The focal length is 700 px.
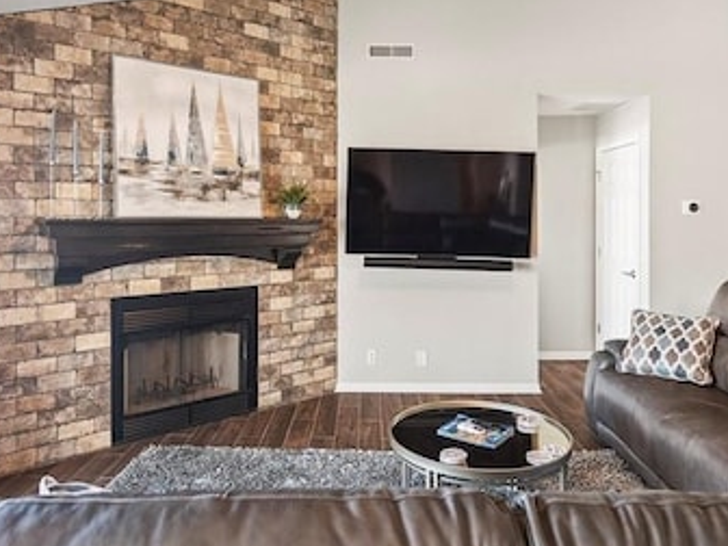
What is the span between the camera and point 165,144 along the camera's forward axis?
463cm

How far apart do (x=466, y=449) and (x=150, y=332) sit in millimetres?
2512

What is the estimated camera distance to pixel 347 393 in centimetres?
566

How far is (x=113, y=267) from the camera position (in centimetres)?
430

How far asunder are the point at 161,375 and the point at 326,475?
1595 millimetres

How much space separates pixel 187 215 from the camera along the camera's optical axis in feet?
15.6

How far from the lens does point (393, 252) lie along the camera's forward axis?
18.3 feet

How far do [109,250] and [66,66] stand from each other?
1.09m

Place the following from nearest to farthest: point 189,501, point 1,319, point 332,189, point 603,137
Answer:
point 189,501 < point 1,319 < point 332,189 < point 603,137

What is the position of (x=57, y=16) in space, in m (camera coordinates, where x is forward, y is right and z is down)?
(4.07, -1.76, -1.46)

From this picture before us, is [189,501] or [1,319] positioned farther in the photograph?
[1,319]

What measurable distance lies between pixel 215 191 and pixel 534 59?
9.12ft

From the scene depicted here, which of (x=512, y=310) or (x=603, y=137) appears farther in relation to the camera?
(x=603, y=137)

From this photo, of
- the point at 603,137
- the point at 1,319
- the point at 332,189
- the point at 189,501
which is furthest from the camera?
the point at 603,137

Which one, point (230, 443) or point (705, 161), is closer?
point (230, 443)

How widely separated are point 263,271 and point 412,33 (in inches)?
88.9

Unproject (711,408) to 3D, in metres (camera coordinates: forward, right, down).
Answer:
(3.37, 1.68, 0.66)

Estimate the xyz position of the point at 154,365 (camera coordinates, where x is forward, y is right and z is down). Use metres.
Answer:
(4.69, -1.42, 0.63)

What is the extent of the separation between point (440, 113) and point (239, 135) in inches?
65.6

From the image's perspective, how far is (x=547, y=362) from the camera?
6.99 metres

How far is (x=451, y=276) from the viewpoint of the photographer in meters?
5.74

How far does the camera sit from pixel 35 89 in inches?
157

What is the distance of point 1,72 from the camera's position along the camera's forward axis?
382cm
